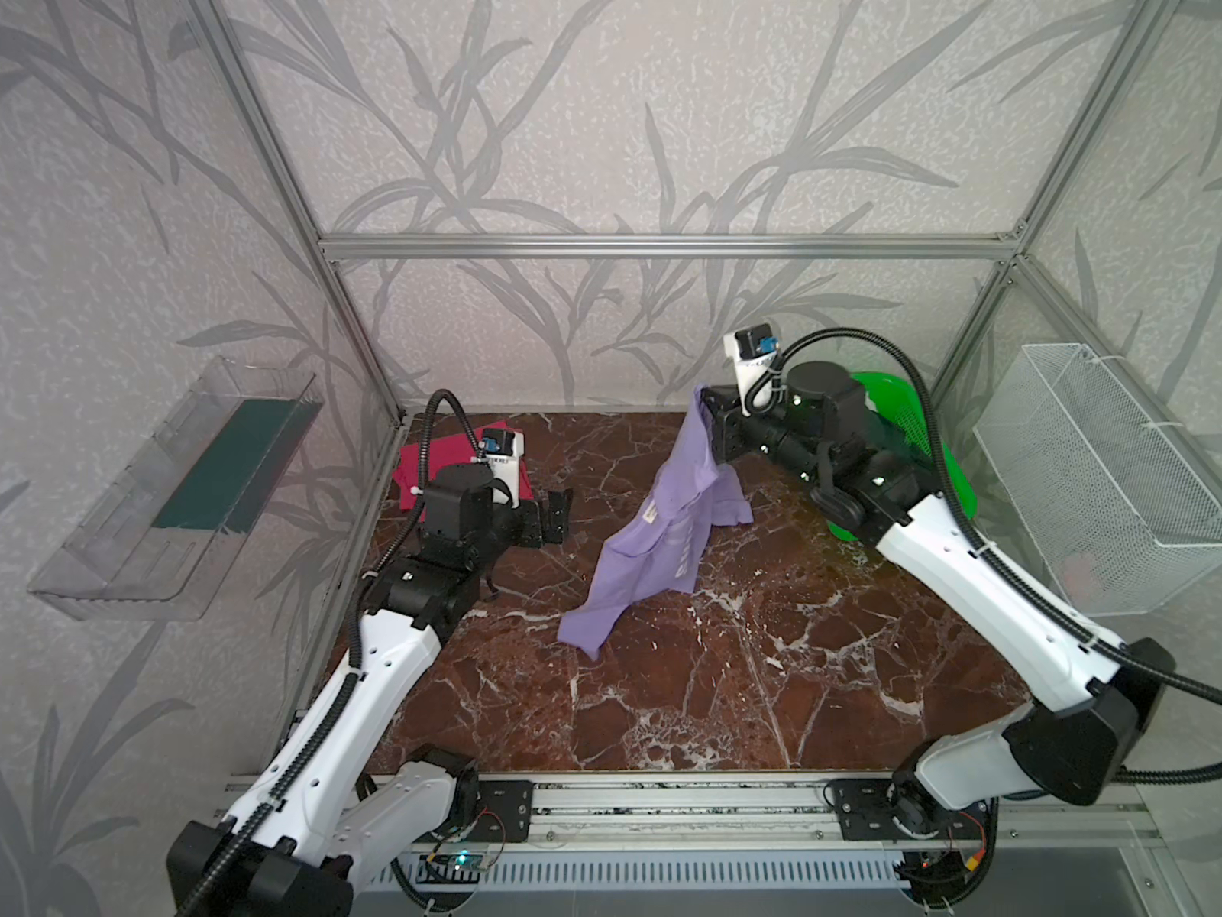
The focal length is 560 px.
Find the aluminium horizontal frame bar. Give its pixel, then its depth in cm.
(328, 245), 96.1 cm
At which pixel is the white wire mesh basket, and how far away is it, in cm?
(1108, 533), 79.1 cm
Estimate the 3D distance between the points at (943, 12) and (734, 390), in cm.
61.5
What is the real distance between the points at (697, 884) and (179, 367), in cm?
91.8
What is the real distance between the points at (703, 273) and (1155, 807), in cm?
103.5
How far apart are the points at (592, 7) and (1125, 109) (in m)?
0.75
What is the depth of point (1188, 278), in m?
0.70
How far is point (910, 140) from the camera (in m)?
0.87
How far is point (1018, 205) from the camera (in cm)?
93.4
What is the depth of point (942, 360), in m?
1.18
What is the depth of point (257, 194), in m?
0.85
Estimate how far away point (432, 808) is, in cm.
61.1
